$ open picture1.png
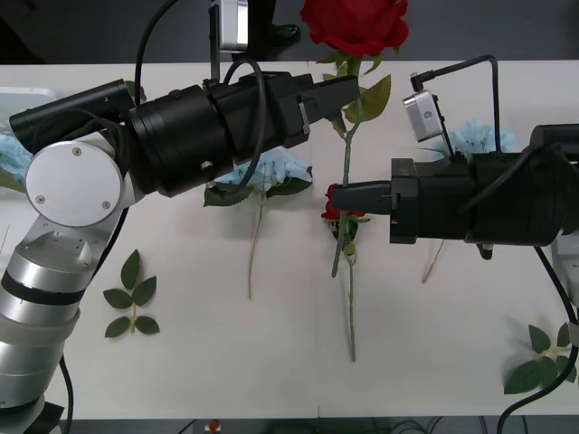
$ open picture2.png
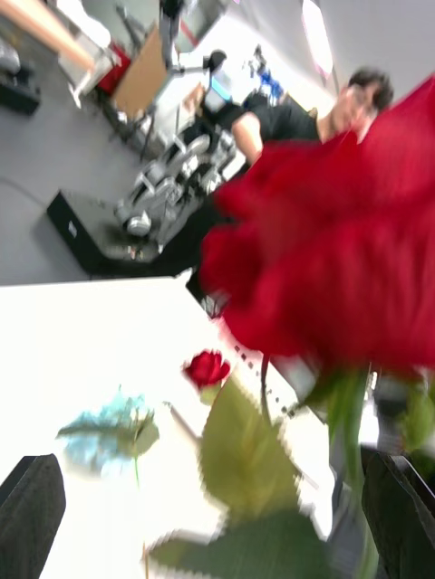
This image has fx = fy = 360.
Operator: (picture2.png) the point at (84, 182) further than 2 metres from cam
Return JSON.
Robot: {"value": true}
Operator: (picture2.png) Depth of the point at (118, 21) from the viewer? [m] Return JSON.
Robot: {"value_m": 4.41}
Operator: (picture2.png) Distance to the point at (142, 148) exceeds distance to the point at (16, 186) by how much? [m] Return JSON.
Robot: {"value_m": 2.54}
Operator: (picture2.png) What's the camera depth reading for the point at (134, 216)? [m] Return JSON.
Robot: {"value_m": 2.37}
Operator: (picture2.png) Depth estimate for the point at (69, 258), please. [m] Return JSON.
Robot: {"value_m": 2.16}
